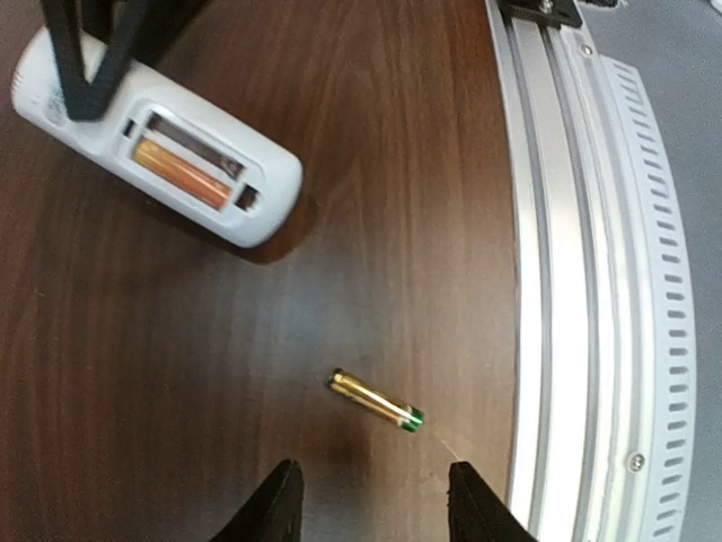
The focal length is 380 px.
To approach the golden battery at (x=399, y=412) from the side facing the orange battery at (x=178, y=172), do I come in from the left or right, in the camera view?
left
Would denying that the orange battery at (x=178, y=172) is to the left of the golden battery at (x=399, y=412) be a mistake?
yes
